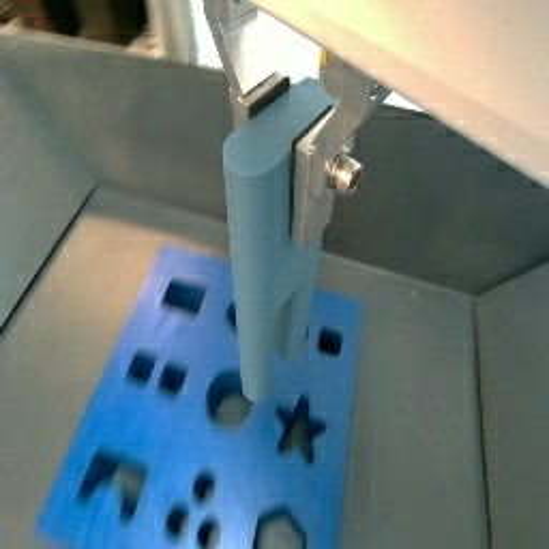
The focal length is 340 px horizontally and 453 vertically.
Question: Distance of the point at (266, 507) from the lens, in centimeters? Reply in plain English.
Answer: From where the picture was taken, the point at (266, 507) is about 26.2 centimeters away.

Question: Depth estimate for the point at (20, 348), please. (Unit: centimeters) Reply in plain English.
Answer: Relative to the camera, the point at (20, 348) sits at a depth of 37.9 centimeters.

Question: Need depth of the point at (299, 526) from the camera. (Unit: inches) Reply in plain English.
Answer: In camera coordinates, the point at (299, 526) has a depth of 10.3 inches.

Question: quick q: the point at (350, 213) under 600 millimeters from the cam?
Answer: Yes.

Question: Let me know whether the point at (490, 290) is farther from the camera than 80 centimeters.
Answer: No.

